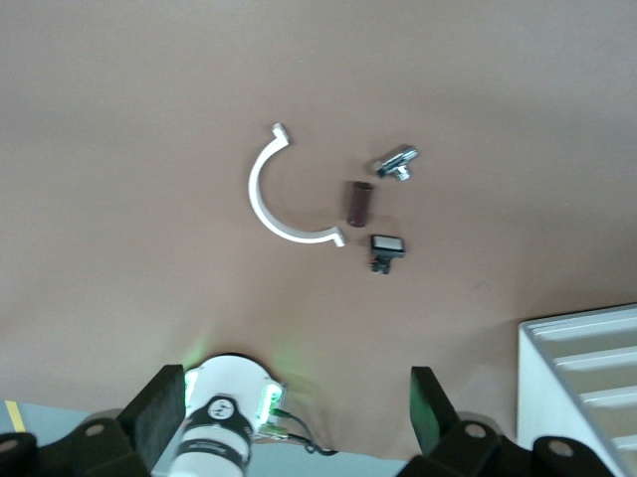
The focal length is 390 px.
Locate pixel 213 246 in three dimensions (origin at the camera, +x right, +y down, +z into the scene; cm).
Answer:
(-17.4, 0.7, 62.0)

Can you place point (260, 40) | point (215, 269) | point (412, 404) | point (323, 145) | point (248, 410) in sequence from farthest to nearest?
point (248, 410), point (215, 269), point (323, 145), point (260, 40), point (412, 404)

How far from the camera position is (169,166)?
1.823 feet

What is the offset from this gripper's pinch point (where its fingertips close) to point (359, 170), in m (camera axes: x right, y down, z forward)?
(0.065, -0.165, 0.384)

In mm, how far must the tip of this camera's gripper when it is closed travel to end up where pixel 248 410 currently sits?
584

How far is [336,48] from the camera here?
1.552 feet

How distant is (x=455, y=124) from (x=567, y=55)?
0.490 feet

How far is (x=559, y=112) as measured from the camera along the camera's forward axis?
500 millimetres

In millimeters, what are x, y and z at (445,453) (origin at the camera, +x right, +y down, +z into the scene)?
(30, 52, 94)

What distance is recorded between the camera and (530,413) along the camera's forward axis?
0.691 metres

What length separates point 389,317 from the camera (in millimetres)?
678

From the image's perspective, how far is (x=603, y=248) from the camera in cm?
59.7

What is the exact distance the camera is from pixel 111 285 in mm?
666

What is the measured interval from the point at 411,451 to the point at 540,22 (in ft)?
2.776

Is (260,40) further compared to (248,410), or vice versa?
(248,410)

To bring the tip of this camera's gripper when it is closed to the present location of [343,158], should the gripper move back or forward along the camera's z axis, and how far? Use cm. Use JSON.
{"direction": "forward", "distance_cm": 37.7}

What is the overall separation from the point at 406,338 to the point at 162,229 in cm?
45.9

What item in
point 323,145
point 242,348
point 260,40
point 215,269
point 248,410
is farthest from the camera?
point 242,348

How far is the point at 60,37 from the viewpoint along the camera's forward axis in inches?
18.81

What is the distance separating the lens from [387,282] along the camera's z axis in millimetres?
642

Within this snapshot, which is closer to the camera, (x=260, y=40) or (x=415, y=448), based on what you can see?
(x=260, y=40)

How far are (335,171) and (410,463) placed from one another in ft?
1.604

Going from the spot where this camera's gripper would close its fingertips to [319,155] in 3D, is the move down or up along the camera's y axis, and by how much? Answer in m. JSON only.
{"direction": "up", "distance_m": 0.184}

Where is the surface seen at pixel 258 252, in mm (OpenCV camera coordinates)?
(-102, 16, 622)

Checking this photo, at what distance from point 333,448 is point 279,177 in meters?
0.650

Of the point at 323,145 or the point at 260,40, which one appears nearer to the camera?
the point at 260,40

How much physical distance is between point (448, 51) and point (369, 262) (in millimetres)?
319
